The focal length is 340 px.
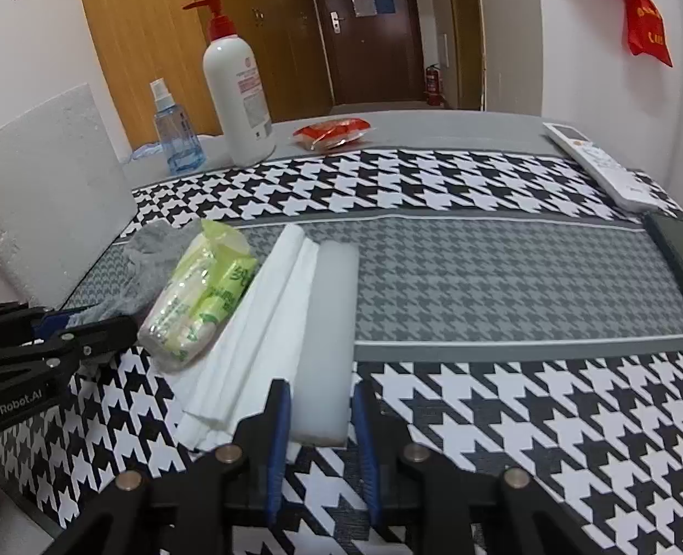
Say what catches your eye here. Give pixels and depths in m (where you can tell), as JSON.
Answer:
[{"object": "white foam strip", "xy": [329, 325], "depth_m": 0.144}, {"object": "remote", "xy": [600, 163]}]

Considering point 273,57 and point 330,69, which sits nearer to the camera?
point 273,57

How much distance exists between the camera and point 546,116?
3.210 ft

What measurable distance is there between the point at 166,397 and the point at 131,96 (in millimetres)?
1666

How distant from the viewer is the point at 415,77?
10.310 ft

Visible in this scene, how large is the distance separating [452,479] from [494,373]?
0.076 m

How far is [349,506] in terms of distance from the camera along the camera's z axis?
97 mm

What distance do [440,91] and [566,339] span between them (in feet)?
11.919

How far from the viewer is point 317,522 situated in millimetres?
93

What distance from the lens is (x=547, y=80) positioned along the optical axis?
2.905ft

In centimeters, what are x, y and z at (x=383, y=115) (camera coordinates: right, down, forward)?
(5.8, -22.0, 41.6)

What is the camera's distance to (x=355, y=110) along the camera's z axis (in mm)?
3161

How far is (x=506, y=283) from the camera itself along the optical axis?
16.6cm

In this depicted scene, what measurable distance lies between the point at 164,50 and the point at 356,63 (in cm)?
263.6

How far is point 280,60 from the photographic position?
6.100ft

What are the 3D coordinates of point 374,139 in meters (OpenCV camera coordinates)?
(0.038, -0.152, 0.346)

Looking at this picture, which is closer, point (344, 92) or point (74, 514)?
point (74, 514)

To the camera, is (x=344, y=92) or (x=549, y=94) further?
(x=344, y=92)
